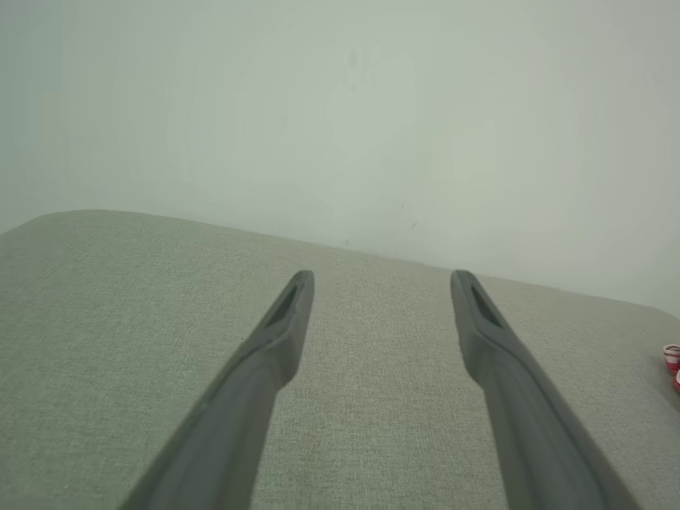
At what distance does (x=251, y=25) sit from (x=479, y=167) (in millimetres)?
433

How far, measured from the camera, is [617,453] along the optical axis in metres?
0.259

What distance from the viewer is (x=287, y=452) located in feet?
0.716

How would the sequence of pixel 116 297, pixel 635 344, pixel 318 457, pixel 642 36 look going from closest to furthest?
1. pixel 318 457
2. pixel 116 297
3. pixel 635 344
4. pixel 642 36

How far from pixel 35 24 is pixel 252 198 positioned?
1.246ft

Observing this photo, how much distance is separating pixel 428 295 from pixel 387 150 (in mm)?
294

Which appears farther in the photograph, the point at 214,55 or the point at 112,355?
the point at 214,55

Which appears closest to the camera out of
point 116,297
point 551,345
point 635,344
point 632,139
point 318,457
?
point 318,457

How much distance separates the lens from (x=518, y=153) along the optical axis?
1.951 ft

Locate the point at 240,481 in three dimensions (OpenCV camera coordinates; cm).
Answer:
(-1.8, 4.2, 6.6)

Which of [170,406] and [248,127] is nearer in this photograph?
[170,406]

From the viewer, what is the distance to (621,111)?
564 mm

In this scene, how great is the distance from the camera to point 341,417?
0.243 m

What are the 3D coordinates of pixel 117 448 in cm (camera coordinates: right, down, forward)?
(-12.5, 10.9, 20.5)

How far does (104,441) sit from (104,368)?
54 millimetres

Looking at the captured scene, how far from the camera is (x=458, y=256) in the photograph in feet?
2.265

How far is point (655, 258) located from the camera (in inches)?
28.25

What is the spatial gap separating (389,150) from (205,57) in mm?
312

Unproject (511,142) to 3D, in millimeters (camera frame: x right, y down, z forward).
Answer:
(307, -203, 586)

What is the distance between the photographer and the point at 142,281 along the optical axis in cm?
33.0

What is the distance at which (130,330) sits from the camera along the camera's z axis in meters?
0.278

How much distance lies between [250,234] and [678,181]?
2.781 ft

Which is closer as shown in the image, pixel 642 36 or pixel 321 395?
pixel 321 395
